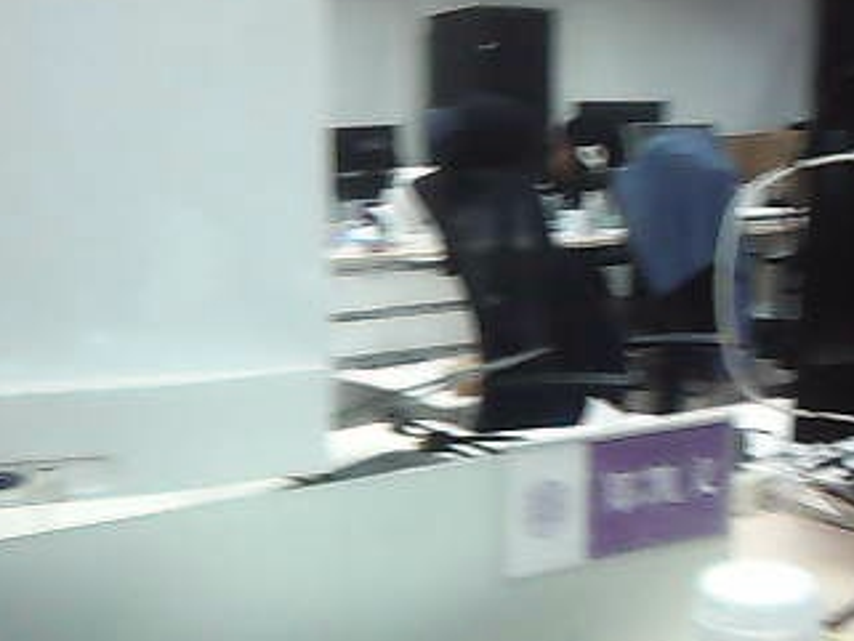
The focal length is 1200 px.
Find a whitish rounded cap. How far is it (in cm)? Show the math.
Position in the image: (762, 607)
Opposite edges: (698, 609), (823, 609)
Apparent size = 823 - 698 = 125 px
True size ≈ 4.2 cm
Distance from the camera = focal length × true size / apparent size = 1200 × 4.2 / 125 = 40.3 cm
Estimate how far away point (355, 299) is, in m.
4.073
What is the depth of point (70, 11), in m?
0.706
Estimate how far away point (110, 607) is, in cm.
63.1
